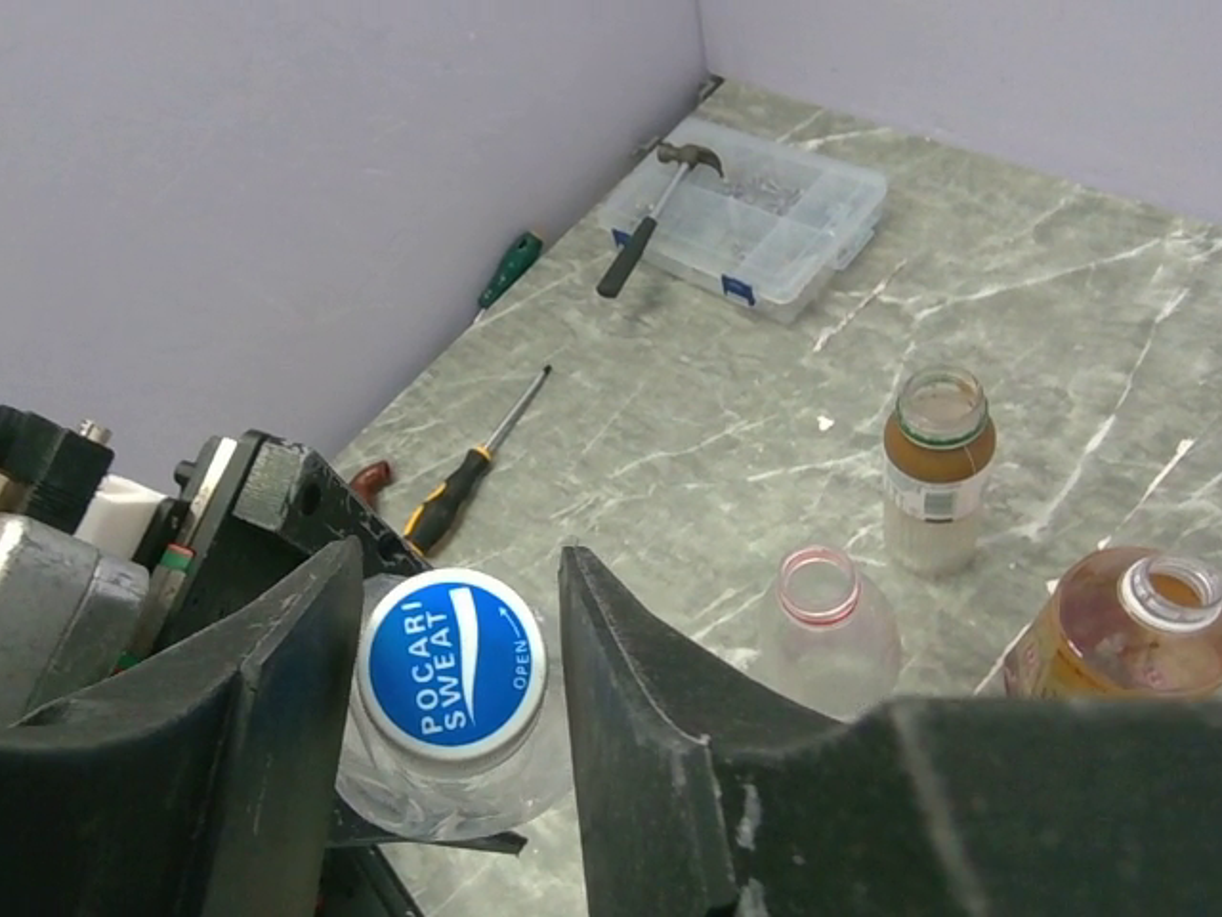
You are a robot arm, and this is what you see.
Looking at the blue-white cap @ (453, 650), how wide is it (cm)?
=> 2.8 cm
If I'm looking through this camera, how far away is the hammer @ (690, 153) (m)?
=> 0.706 m
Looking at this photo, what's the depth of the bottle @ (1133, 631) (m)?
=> 0.331 m
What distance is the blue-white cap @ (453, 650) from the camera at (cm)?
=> 12.4 cm
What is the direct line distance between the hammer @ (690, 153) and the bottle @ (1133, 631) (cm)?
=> 50.6 cm
